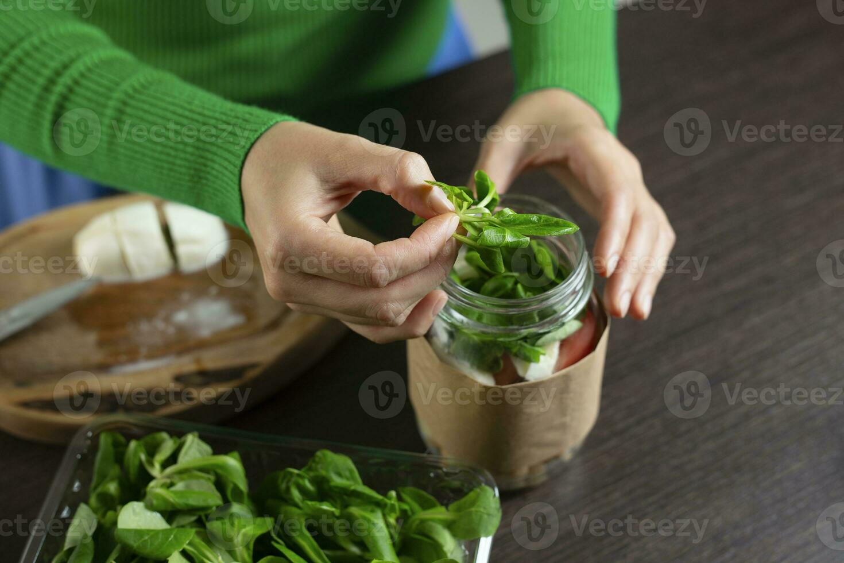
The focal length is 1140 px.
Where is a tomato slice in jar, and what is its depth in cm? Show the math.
Location: (578, 343)
Endpoints: (558, 370), (594, 316)
Apparent size = √((594 − 558)² + (370 − 316)²) = 65 px
True size ≈ 3.2 cm
Distance from the camera = focal length × true size / apparent size = 1140 × 3.2 / 65 = 56.1 cm
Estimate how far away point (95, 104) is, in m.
0.642
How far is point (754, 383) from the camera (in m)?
0.650
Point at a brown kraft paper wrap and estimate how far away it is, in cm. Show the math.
Location: (506, 411)
Endpoints: (416, 413), (598, 409)
Apparent size = √((598 − 416)² + (413 − 409)²) = 182 px
True size ≈ 9.2 cm
Distance from the camera = focal length × true size / apparent size = 1140 × 9.2 / 182 = 57.6 cm
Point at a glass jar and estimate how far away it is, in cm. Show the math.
Location: (513, 317)
Endpoints: (445, 361), (583, 238)
Apparent size = √((583 − 445)² + (361 − 238)²) = 185 px
True size ≈ 8.8 cm
Distance from the camera = focal length × true size / apparent size = 1140 × 8.8 / 185 = 54.2 cm
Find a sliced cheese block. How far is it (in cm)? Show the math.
Location: (143, 240)
Endpoints: (130, 205), (155, 277)
Apparent size = √((155 − 130)² + (277 − 205)²) = 76 px
True size ≈ 4.9 cm
Distance from the camera = focal length × true size / apparent size = 1140 × 4.9 / 76 = 73.5 cm
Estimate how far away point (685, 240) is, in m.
0.721
